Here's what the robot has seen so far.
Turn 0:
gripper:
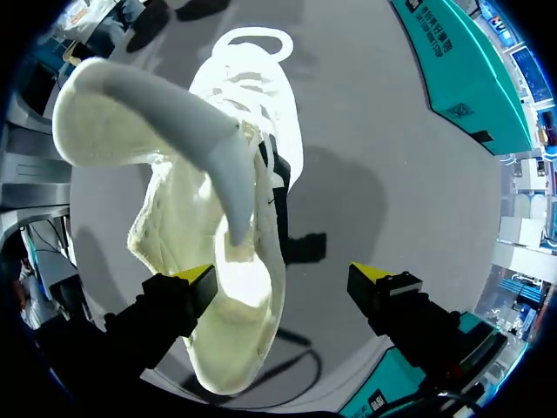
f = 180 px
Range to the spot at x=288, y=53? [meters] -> 0.180 m
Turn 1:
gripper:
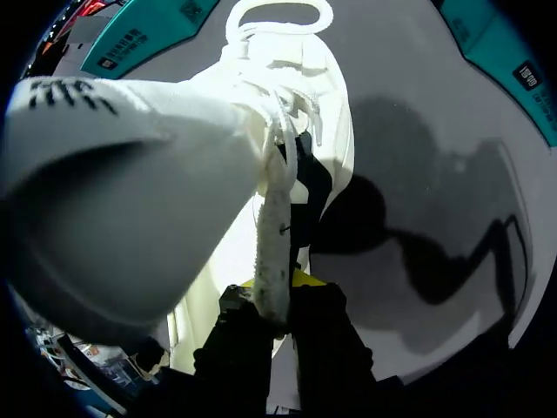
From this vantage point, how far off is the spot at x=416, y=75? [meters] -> 0.117 m
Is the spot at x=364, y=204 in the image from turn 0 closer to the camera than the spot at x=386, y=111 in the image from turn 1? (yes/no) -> no
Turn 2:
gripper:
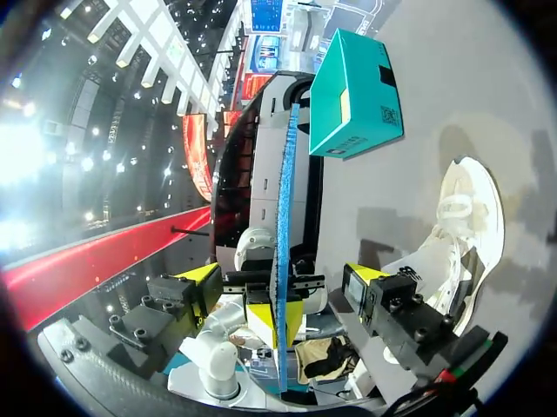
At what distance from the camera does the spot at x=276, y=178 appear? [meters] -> 2.592 m
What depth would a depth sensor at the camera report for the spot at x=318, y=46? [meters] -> 3.957 m
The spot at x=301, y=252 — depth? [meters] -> 2.672 m
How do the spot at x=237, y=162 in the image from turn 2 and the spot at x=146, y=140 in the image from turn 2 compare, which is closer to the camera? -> the spot at x=237, y=162 in the image from turn 2
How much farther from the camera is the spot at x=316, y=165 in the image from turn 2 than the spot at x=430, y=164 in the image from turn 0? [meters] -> 2.433 m
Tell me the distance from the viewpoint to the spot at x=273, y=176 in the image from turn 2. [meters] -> 2.588 m
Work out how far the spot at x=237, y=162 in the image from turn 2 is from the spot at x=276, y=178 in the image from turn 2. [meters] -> 0.629 m
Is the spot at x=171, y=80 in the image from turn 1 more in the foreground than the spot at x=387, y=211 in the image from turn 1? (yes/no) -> no
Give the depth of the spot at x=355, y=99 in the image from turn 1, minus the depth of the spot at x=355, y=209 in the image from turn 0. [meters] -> -0.052 m
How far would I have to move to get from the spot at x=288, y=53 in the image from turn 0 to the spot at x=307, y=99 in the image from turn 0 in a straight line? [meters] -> 0.078 m
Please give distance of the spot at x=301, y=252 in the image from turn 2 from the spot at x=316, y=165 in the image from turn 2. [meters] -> 1.303 m
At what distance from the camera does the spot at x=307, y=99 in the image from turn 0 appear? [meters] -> 0.184 m
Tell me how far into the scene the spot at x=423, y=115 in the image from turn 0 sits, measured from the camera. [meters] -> 0.191 m
